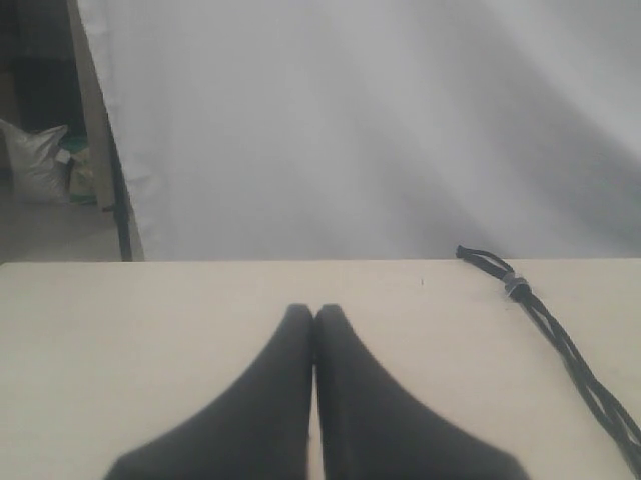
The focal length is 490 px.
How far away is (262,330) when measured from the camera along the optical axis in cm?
54.1

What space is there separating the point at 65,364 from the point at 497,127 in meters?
0.821

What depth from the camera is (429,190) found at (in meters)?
0.994

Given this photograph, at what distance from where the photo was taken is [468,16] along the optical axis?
2.902 feet

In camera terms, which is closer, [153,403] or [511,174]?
[153,403]

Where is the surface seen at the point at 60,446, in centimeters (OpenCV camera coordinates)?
(-19.7, 17.4, 37.9)

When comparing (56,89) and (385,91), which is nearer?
(385,91)

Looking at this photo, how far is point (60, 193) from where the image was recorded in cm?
327.0

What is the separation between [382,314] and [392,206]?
1.478ft

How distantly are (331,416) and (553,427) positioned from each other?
1.355 feet

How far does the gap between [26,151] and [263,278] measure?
120.04 inches

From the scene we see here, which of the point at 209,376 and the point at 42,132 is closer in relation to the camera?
the point at 209,376

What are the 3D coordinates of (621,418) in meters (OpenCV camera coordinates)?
(0.250, 0.166, 0.411)

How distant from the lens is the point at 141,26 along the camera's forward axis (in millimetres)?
878

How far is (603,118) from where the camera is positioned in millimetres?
950

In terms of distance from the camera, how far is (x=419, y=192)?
995mm

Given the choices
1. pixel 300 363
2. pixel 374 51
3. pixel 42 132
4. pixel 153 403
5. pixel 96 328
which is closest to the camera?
pixel 300 363

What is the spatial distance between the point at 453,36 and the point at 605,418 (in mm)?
690

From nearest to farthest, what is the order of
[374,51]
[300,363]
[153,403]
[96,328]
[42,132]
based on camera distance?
[300,363]
[153,403]
[96,328]
[374,51]
[42,132]

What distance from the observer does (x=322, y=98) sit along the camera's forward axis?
92.5 centimetres

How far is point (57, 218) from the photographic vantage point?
3.088 metres

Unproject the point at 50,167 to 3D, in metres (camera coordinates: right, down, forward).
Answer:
(-1.725, -0.324, 3.200)

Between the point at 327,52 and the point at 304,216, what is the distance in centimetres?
31.8
